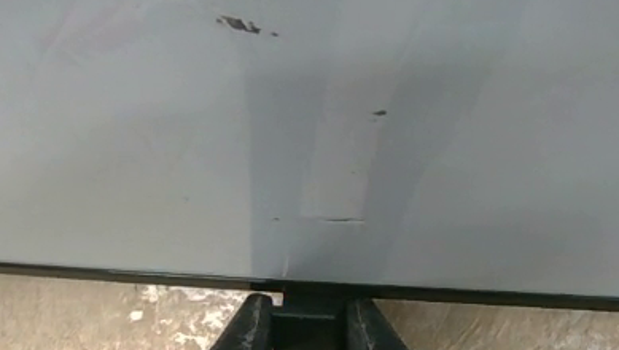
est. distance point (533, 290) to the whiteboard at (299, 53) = 7.4 centimeters
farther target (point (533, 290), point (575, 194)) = point (533, 290)
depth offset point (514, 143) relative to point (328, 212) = -2.5 centimeters
